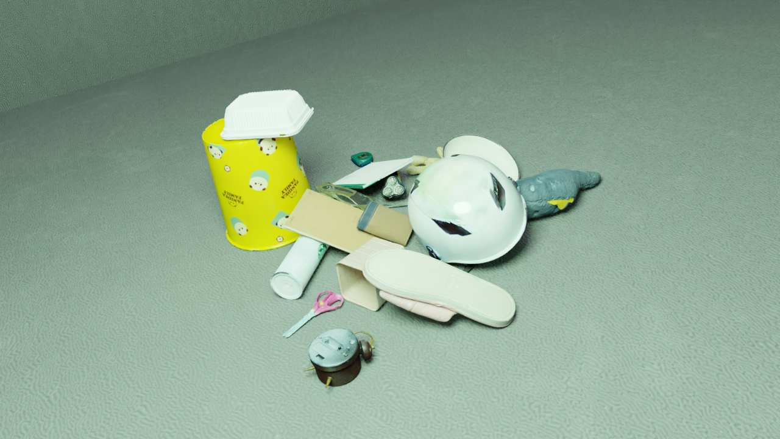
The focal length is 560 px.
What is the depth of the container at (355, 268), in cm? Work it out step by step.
Edge pixels: (377, 237), (353, 303)
Actual size parallel to the image plane ≈ 13.3 cm
Size in pixels = √((377 - 353)² + (303 - 237)²) = 70 px
Distance from the camera = focal length · actual size / size in pixels = 560 · 13.3 / 70 = 106.4 cm
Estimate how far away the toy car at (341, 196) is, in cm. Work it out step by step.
Edge pixels: (318, 185), (368, 204)
Actual size parallel to the image plane ≈ 12.5 cm
Size in pixels = √((368 - 318)² + (204 - 185)²) = 53 px
Distance from the camera = focal length · actual size / size in pixels = 560 · 12.5 / 53 = 132.1 cm
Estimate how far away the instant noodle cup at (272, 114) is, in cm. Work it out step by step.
Edge pixels: (223, 117), (313, 111)
Actual size parallel to the image plane ≈ 18.7 cm
Size in pixels = √((313 - 223)² + (117 - 111)²) = 90 px
Distance from the camera = focal length · actual size / size in pixels = 560 · 18.7 / 90 = 116.4 cm
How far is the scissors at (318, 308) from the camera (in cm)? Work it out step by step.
Edge pixels: (282, 335), (343, 299)
Actual size parallel to the image plane ≈ 13.3 cm
Size in pixels = √((343 - 282)² + (335 - 299)²) = 71 px
Distance from the camera = focal length · actual size / size in pixels = 560 · 13.3 / 71 = 104.9 cm
